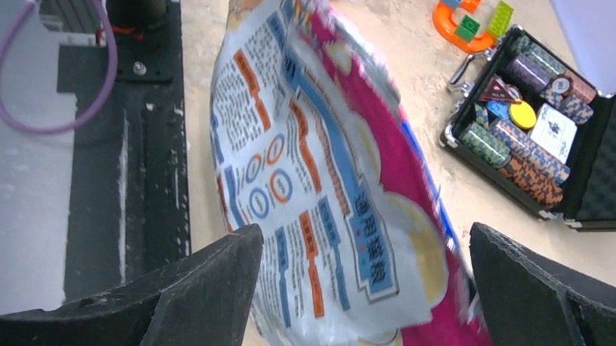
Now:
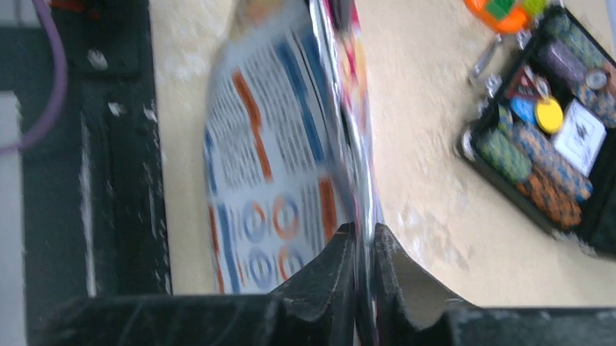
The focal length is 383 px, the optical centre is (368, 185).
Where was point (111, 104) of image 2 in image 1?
[148, 104]
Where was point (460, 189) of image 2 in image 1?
[448, 176]
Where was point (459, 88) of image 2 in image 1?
[439, 95]
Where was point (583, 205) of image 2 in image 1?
[563, 186]
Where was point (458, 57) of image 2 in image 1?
[436, 71]
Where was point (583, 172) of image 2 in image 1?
[560, 159]
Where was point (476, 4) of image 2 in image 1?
[448, 31]
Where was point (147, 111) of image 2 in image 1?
[176, 110]
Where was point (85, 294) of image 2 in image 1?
[116, 252]
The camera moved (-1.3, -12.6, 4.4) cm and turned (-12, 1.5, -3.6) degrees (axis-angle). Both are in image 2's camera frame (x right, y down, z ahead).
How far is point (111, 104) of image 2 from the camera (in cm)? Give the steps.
In image 1: (148, 104)
Lens distortion: small
With the camera's turn undone = (148, 104) rotated by (12, -1.5, 3.6) degrees = (126, -3)
Disparity in y = -3 − 104 = -107 px
Pixels from centre = -3 − 185 = -188 px
Depth = (focal length × move down − pixels from centre × move ahead) ÷ disparity = (383 × (-12.6) − (-188) × 4.4) ÷ (-107) = (-4825.8 − (-827.2)) ÷ (-107) = -3998.6 ÷ (-107) = 37.4 cm
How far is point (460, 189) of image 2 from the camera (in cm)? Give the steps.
In image 1: (448, 176)
Lens distortion: small
With the camera's turn undone = (448, 176) rotated by (12, -1.5, 3.6) degrees = (442, 99)
Disparity in y = 99 − 189 = -90 px
Pixels from centre = 99 − 185 = -86 px
Depth = (focal length × move down − pixels from centre × move ahead) ÷ disparity = (383 × (-12.6) − (-86) × 4.4) ÷ (-90) = (-4825.8 − (-378.4)) ÷ (-90) = -4447.4 ÷ (-90) = 49.4 cm
